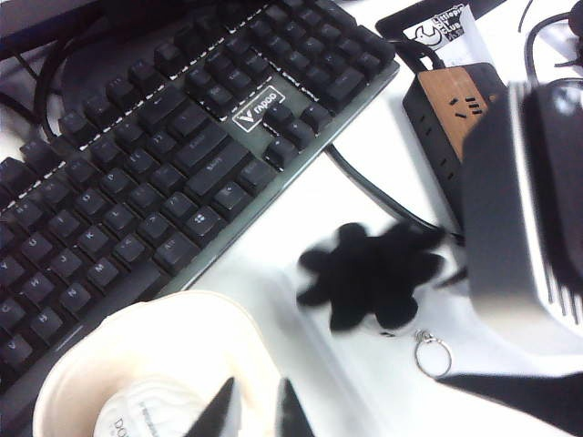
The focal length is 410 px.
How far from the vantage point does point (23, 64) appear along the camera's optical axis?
12.76 inches

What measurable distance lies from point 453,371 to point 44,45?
1.294 feet

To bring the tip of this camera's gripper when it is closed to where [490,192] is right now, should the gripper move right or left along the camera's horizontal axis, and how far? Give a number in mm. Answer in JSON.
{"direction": "right", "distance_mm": 56}

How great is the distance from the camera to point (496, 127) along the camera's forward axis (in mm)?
102

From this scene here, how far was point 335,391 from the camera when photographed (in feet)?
0.842

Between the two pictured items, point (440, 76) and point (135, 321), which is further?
point (440, 76)

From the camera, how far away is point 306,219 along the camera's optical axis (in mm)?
304

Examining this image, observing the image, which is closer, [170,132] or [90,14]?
[170,132]

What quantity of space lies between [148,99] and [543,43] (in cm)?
36.1

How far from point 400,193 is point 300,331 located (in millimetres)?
131

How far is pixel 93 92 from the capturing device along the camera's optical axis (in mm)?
315

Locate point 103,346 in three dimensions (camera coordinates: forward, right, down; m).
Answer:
(0.217, -0.102, 0.066)

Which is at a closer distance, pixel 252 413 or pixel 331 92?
pixel 252 413

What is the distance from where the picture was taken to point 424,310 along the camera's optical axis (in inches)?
11.11

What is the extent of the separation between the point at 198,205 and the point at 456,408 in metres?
0.205

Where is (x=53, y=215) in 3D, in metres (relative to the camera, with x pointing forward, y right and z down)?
(0.248, -0.147, -0.003)

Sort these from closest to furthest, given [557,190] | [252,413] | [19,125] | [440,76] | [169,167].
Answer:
[557,190] < [252,413] < [169,167] < [19,125] < [440,76]

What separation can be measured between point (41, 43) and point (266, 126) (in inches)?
8.00

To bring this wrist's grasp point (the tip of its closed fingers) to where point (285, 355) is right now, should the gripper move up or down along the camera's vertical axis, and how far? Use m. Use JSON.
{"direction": "down", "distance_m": 0.049}

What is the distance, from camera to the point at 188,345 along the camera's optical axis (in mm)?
252

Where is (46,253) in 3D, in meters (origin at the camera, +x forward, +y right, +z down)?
(0.237, -0.144, 0.019)

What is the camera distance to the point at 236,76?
0.294m

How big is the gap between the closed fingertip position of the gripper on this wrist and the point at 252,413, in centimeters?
16.8

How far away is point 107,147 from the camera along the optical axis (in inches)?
10.34

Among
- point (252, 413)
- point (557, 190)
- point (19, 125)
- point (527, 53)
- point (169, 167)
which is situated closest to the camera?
point (557, 190)

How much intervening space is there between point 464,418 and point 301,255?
0.467ft

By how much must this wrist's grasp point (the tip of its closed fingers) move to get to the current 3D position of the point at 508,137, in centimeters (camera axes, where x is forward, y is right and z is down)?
(0.2, 5.8, -5.7)
